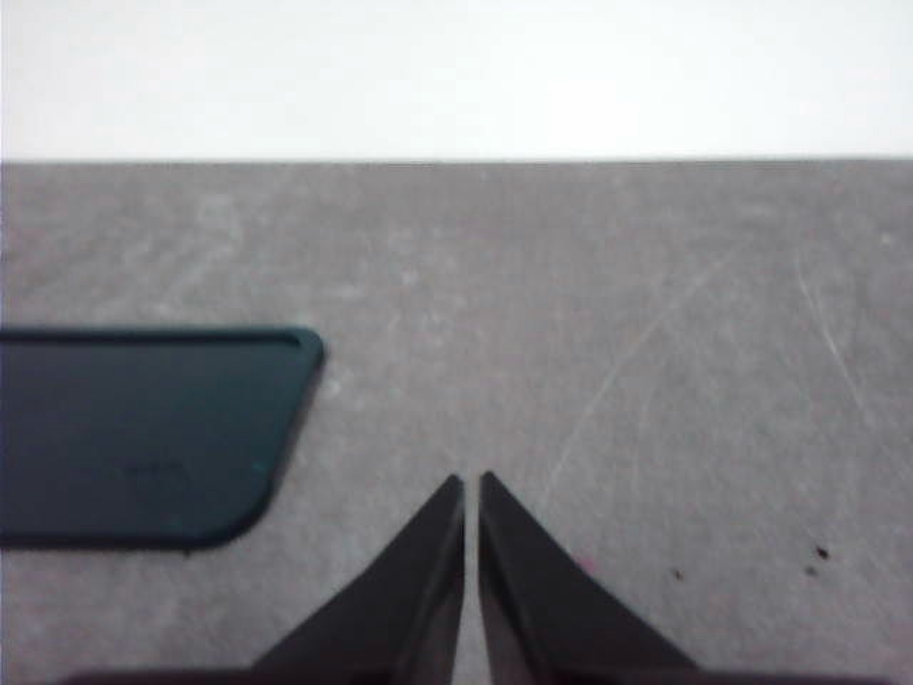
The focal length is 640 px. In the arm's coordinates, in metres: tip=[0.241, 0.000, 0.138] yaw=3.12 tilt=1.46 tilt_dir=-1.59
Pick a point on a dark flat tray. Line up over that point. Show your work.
Dark flat tray: pixel (136, 434)
Spot straight below the gripper: below the picture
Gap right in the picture ≈ -0.170 m
Gap up in the picture ≈ 0.165 m
Picture right, in the arm's axes = (cos(yaw), sin(yaw)) = (cos(3.12), sin(3.12)) = (-1.000, 0.022)
Picture up, in the arm's axes = (-sin(yaw), cos(yaw)) = (-0.022, -1.000)
Move = gap right × picture right + gap up × picture up = -0.170 × (-1.000, 0.022) + 0.165 × (-0.022, -1.000) = (0.166, -0.169) m
New position = tip + move = (0.241, 0.000) + (0.166, -0.169) = (0.407, -0.169) m
Distance to move = √(0.166² + (-0.169)²) = 0.237 m
Already lined up (within 0.02 m)? 0.237 ≥ 0.02, so no
